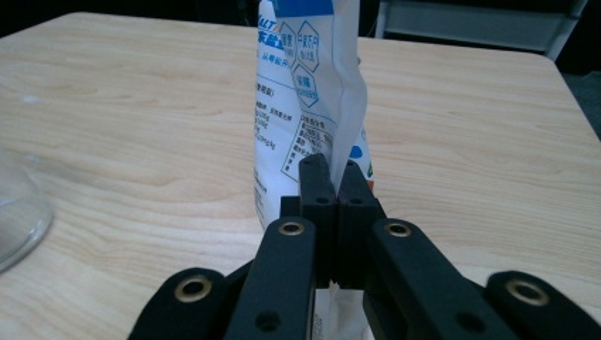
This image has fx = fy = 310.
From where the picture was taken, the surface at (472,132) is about 27.5 cm away.
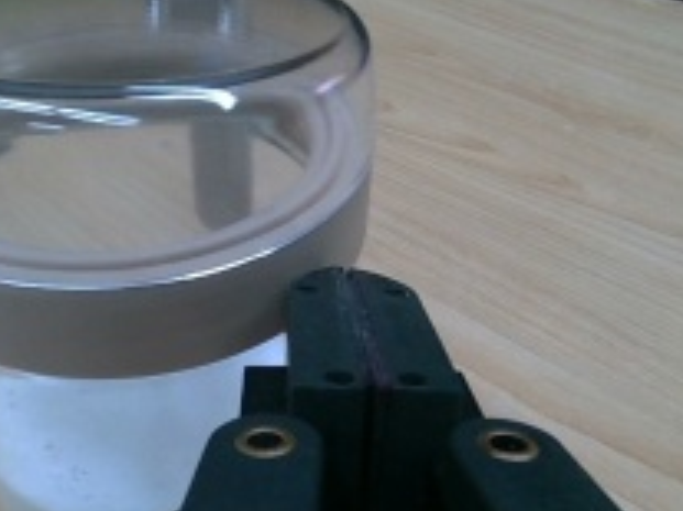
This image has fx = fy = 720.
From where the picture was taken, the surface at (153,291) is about 9.8 cm away.
